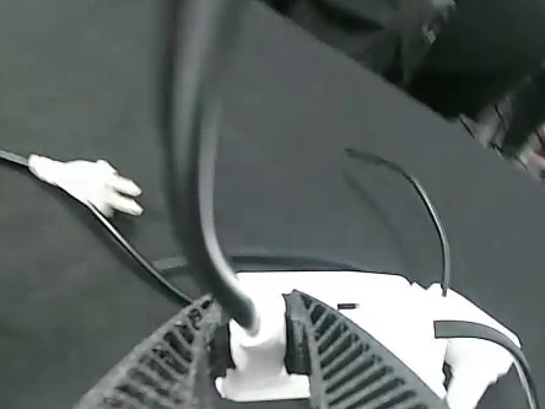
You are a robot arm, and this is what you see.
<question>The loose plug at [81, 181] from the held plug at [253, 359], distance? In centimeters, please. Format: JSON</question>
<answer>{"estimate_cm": 17.5}</answer>
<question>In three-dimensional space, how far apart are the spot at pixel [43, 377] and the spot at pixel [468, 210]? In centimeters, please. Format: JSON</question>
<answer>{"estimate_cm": 25.8}</answer>
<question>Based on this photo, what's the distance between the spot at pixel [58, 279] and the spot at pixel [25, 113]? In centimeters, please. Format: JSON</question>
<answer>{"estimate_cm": 10.1}</answer>
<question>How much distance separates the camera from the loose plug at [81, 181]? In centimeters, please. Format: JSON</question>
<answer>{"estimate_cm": 26.9}</answer>
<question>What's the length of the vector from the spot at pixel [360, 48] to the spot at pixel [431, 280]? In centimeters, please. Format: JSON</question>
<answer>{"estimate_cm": 29.1}</answer>
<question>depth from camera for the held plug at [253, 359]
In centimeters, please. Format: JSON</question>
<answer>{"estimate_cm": 12.2}</answer>
